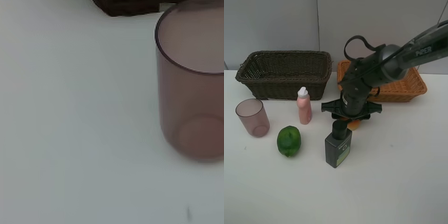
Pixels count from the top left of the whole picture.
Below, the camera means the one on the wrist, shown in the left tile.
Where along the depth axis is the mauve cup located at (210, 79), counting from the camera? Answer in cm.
about 38.9 centimeters
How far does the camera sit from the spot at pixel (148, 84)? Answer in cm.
about 51.7 centimeters
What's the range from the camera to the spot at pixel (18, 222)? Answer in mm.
about 437 millimeters
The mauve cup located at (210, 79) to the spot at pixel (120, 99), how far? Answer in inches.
about 5.1 inches
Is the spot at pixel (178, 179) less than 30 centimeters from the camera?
no
